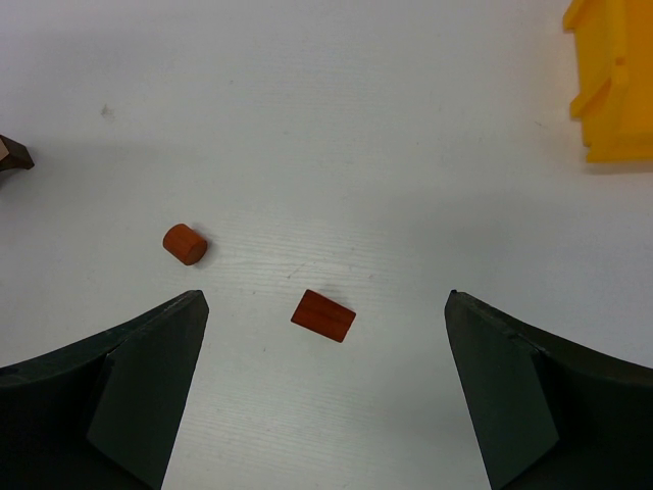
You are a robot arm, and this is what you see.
<question>Viewed from the camera, which direction does the round block located at (182, 240) move if it trades places with the reddish-brown wooden block located at (318, 313): right or left?
A: right B: left</question>
<answer>A: right</answer>
<question>Of the round block located at (182, 240) and the reddish-brown wooden block located at (318, 313), how many sit further left in the photo than the reddish-brown wooden block located at (318, 313): none or one?
A: one B: none</question>
<answer>A: one</answer>
